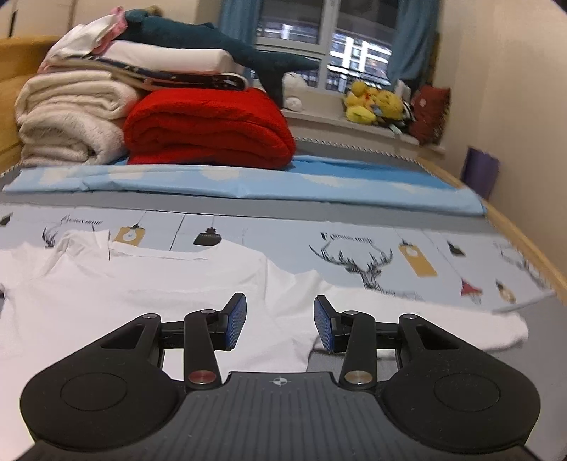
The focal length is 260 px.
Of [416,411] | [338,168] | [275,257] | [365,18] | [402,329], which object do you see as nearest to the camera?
[416,411]

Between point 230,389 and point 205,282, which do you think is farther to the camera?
point 205,282

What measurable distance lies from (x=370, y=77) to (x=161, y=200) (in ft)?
6.625

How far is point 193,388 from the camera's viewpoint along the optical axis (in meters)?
0.053

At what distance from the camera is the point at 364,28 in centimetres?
158.8

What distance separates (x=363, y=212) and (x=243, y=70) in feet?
2.255

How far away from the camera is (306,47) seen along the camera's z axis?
1699mm

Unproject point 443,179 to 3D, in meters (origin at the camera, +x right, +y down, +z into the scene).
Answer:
(0.796, -0.283, 1.103)

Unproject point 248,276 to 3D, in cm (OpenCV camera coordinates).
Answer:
(-5.2, 6.3, 42.8)

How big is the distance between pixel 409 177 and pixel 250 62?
0.792 m

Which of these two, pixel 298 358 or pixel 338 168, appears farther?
pixel 338 168

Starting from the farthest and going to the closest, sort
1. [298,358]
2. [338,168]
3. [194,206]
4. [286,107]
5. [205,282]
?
1. [286,107]
2. [338,168]
3. [194,206]
4. [205,282]
5. [298,358]

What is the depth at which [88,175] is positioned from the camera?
62.4 centimetres

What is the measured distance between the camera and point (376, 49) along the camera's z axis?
1.680 metres

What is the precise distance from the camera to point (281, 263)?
1.543 feet

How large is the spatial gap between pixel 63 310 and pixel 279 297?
336 millimetres

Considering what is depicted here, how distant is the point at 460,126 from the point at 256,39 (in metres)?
1.540

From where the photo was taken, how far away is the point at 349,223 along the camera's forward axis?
624 mm

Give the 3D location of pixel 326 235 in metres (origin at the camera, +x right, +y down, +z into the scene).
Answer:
(0.100, -0.005, 0.569)

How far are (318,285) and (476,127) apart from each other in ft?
4.987

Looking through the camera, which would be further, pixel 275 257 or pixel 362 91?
pixel 362 91

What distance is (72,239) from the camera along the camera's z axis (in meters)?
0.412

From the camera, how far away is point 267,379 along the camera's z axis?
0.186 ft
